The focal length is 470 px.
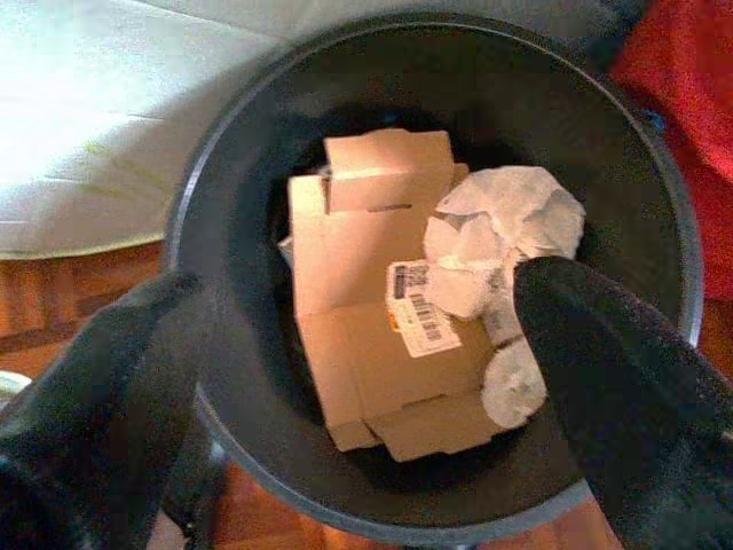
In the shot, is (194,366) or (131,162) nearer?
(194,366)

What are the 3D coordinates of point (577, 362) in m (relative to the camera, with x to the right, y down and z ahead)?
(0.036, 0.016, 0.079)

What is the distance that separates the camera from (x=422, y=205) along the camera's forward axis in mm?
400

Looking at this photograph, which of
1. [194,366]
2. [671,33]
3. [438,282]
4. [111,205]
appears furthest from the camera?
[111,205]

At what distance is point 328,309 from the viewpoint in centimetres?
41.7

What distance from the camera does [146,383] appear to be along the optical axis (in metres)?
0.069

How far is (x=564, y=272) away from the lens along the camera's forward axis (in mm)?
87

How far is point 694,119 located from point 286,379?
31.2 cm

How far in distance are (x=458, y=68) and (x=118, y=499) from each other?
0.335 metres

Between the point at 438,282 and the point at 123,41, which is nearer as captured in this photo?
the point at 123,41

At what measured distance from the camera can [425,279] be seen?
40.8cm

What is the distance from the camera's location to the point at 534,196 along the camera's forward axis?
0.350 metres

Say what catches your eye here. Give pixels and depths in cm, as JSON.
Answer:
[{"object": "flattened cardboard box", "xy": [354, 309], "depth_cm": 41.8}]

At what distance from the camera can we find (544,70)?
29.4 cm

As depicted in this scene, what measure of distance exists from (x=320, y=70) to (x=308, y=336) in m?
0.212

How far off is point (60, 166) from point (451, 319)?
1.220 ft

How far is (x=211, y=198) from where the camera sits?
0.322m

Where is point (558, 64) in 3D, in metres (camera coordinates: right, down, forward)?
(0.119, -0.125, 0.285)
